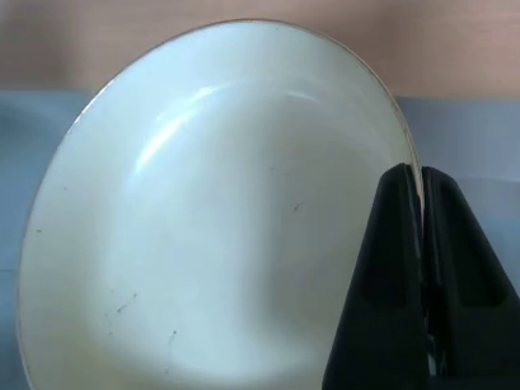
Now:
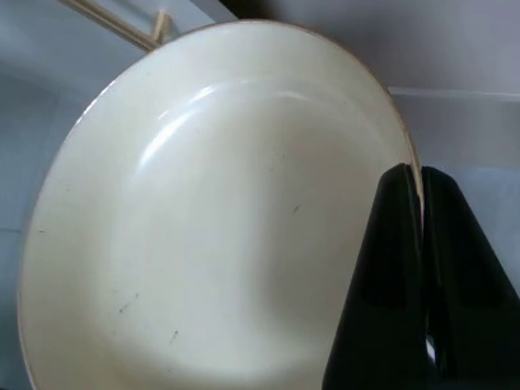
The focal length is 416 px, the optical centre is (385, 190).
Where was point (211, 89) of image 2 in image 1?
moved
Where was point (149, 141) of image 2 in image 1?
moved
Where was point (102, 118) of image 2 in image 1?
moved
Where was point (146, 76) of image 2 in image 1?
moved
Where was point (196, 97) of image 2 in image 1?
moved
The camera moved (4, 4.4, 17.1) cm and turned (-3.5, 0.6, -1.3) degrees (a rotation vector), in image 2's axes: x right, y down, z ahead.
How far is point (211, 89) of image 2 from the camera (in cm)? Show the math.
In image 1: it moved, so can't triangulate
Depth by eye ≈ 17.0 cm
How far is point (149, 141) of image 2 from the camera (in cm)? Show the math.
In image 1: it moved, so can't triangulate
Depth by eye ≈ 17.2 cm
